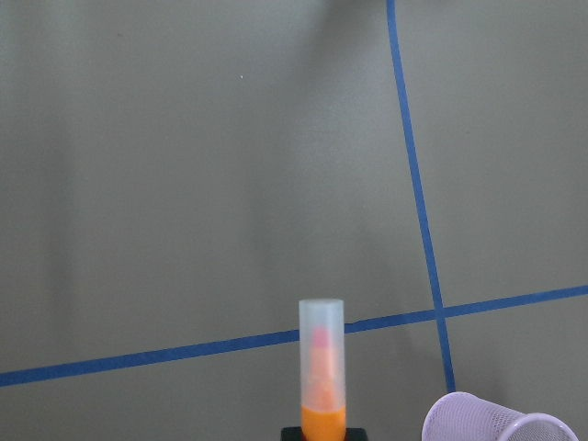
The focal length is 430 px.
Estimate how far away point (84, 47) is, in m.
0.38
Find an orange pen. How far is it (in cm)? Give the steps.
Location: (322, 316)
Edge pixels: (300, 370), (343, 369)
Apparent size = √((343 − 300)² + (370 − 369)²) = 43 px
Physical size ≈ 1.7 cm
Depth = focal length × physical size ÷ apparent size = 430 × 1.7 ÷ 43 = 17.0 cm
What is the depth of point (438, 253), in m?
0.44
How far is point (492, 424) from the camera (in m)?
0.34
